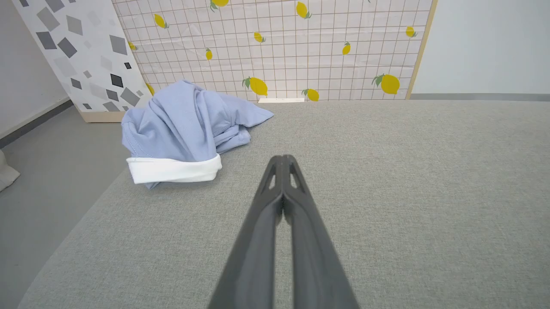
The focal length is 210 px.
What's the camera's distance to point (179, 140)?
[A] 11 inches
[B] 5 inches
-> [A] 11 inches
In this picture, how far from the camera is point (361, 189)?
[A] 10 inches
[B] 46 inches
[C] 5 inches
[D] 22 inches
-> [A] 10 inches
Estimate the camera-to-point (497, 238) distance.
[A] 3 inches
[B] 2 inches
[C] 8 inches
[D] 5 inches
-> [C] 8 inches
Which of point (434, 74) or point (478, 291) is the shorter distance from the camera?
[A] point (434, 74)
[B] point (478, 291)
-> [B] point (478, 291)
